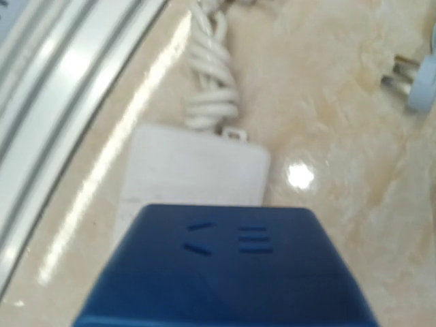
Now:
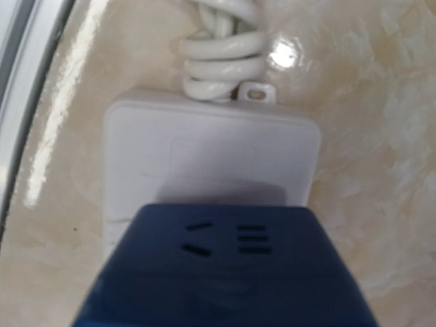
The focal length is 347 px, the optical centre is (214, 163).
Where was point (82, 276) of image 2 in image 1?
[90, 266]
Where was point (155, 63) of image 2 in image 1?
[171, 111]
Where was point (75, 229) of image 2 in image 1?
[94, 223]
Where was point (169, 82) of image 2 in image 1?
[178, 124]
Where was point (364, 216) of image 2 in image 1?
hidden
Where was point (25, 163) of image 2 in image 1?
[71, 168]
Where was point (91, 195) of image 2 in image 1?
[112, 198]
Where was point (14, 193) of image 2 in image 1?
[57, 190]
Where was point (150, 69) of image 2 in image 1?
[167, 114]
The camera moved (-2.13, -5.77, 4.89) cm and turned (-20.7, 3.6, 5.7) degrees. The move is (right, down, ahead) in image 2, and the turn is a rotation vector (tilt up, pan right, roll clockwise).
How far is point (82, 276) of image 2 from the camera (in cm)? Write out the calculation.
Match in image 1: (90, 266)
Lens distortion: too large to triangulate
Estimated depth ~ 15.6 cm
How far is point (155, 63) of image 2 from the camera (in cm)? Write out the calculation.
Match in image 1: (171, 111)
Lens distortion: small
Without the rotation = (171, 111) rotated by (20.7, -3.6, -5.7) degrees = (129, -26)
Disparity in y = -26 - 63 = -89 px
Pixels from centre = -26 - 163 = -189 px
Depth = (focal length * move down - pixels from centre * move ahead) / disparity = (347 * (-5.77) - (-189) * 4.89) / (-89) = (-2002.19 - (-924.21)) / (-89) = -1077.98 / (-89) = 12.1 cm
